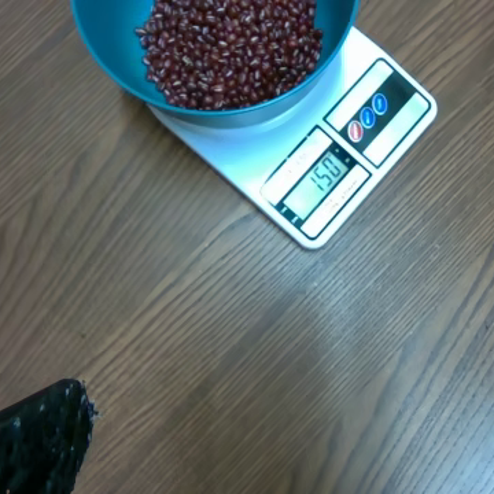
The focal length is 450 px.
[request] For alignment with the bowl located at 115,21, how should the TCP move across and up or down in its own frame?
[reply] left: 12.4 centimeters, up: 7.8 centimeters
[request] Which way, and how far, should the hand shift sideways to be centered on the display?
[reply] right: 1.5 centimeters
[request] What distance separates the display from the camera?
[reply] about 32.9 centimeters
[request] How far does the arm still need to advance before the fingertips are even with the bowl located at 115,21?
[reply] about 25.0 centimeters
